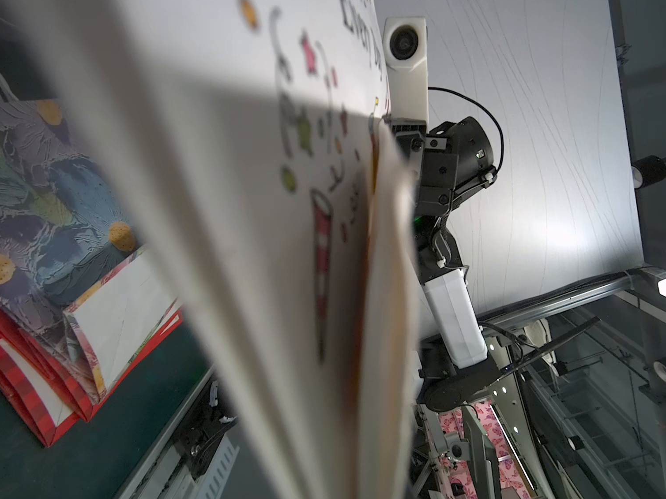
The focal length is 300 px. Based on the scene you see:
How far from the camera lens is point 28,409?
28.0 cm

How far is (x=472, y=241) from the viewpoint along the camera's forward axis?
71.3 cm

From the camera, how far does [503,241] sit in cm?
70.4

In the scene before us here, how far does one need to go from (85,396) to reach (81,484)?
0.236ft

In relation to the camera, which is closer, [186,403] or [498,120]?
[186,403]

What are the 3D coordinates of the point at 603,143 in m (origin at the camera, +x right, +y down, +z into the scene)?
(0.625, -0.229, 0.620)

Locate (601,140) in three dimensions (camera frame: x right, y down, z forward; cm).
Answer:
(61.8, -23.5, 61.8)

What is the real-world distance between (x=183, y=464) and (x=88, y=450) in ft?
0.41

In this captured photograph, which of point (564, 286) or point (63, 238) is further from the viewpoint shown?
point (564, 286)

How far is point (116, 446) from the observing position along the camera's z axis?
1.130 feet

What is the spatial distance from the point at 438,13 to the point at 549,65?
0.26 metres

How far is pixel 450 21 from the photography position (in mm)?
592

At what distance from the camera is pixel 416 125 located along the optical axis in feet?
0.79

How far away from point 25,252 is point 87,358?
0.11 meters

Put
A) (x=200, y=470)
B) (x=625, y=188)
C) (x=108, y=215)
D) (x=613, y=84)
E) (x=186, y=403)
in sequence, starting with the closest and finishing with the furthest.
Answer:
(x=200, y=470)
(x=108, y=215)
(x=186, y=403)
(x=613, y=84)
(x=625, y=188)

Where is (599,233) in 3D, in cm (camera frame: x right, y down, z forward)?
(66.0, -3.6, 67.4)

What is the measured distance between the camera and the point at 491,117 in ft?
2.04

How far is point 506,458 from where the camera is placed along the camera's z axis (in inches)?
2.55

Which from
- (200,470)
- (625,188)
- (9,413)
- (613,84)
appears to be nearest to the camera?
(200,470)

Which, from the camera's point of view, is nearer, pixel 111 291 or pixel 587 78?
pixel 111 291

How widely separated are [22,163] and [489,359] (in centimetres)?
60.5

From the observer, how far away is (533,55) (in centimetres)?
59.0
